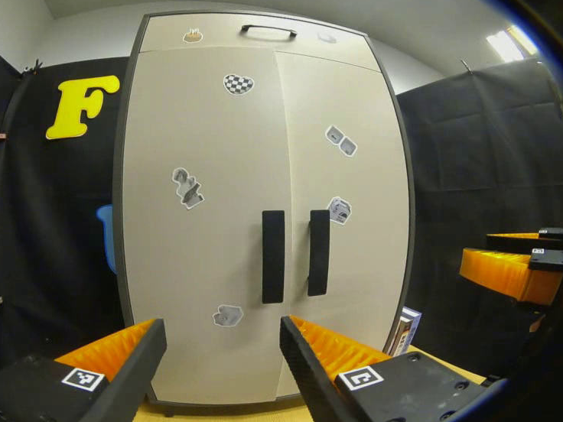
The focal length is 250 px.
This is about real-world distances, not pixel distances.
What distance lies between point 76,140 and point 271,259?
0.831m

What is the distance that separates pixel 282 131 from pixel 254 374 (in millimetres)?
443

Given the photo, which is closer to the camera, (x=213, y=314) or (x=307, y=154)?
(x=213, y=314)

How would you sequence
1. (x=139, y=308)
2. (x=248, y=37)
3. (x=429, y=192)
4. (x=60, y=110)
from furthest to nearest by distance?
(x=429, y=192) > (x=60, y=110) > (x=248, y=37) > (x=139, y=308)

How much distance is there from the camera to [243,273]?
1.038 feet

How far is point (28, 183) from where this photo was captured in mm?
492

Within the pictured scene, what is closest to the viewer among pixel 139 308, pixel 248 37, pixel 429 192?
pixel 139 308

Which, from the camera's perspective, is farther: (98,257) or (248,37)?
(98,257)

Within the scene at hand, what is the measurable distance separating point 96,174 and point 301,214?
721mm

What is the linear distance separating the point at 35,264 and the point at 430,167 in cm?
168.7

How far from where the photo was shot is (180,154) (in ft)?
0.987

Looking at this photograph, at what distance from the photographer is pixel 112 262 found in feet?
2.199

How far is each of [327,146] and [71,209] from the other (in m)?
0.810

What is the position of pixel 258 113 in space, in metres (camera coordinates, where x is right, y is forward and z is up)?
(-0.027, 0.338, 0.164)

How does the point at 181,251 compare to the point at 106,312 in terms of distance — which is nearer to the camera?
the point at 181,251

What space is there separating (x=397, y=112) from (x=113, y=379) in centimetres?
55.6

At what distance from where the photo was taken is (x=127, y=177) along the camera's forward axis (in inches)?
11.28

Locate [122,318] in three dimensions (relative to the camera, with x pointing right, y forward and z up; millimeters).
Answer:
(-553, 673, -462)

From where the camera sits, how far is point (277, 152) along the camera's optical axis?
34.1 cm

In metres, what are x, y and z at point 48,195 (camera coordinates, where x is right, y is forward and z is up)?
(-0.774, 0.546, 0.060)

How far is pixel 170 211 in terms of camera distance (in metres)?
0.297

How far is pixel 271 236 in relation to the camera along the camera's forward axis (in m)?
0.302

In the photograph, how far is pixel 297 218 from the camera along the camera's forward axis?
1.185 feet
